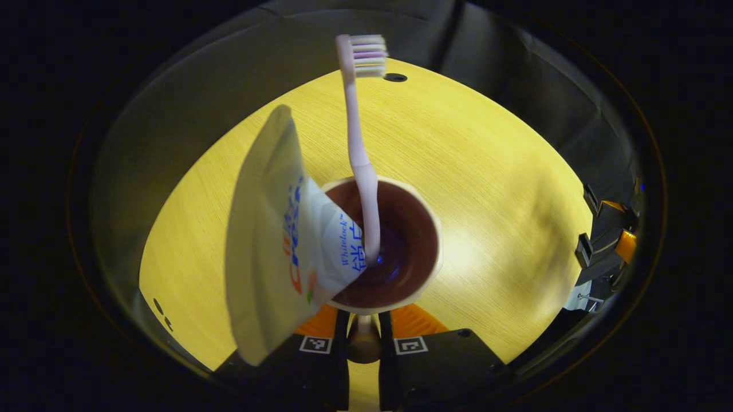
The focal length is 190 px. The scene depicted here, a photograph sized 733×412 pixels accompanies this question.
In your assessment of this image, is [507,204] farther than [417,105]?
No

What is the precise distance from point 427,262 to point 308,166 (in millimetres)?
198

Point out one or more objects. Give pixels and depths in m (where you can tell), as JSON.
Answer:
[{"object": "toothbrush", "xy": [358, 132]}, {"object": "desk", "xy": [486, 171], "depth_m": 0.224}, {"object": "cup", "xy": [412, 240]}, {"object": "toothpaste", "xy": [269, 229]}]

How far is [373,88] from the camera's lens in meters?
0.29

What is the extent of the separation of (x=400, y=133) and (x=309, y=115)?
0.15 meters

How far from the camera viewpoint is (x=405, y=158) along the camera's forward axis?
0.753 ft

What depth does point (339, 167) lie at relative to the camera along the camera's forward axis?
0.22 metres

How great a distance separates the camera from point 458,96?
0.949ft

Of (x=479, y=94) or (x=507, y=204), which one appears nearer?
(x=507, y=204)

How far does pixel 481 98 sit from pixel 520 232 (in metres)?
0.36

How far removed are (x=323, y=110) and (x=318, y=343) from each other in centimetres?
32.9

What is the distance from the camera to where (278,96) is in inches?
10.42

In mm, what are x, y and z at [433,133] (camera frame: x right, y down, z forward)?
(105, -132, 246)

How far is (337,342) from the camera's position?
2.51 inches

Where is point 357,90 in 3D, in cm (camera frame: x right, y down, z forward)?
(-1.6, -25.9, 28.3)

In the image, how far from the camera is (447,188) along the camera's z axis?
21.5 cm

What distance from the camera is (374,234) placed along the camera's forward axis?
9.9cm

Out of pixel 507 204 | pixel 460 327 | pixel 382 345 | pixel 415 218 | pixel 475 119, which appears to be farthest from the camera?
pixel 475 119
